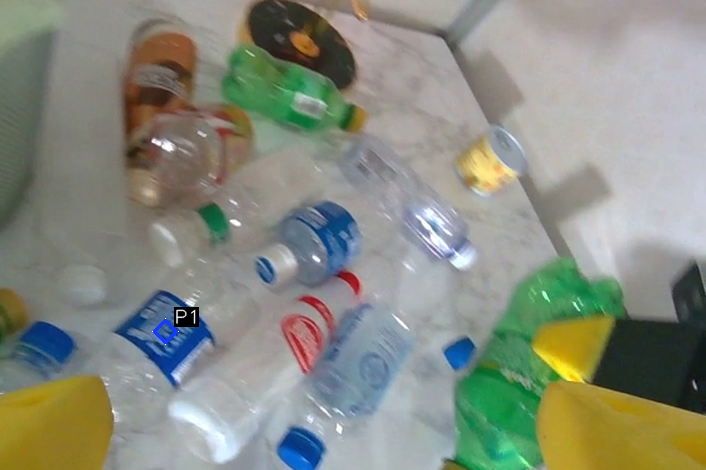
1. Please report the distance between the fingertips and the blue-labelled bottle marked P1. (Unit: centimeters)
The fingertips are 22.6 cm from the blue-labelled bottle marked P1.
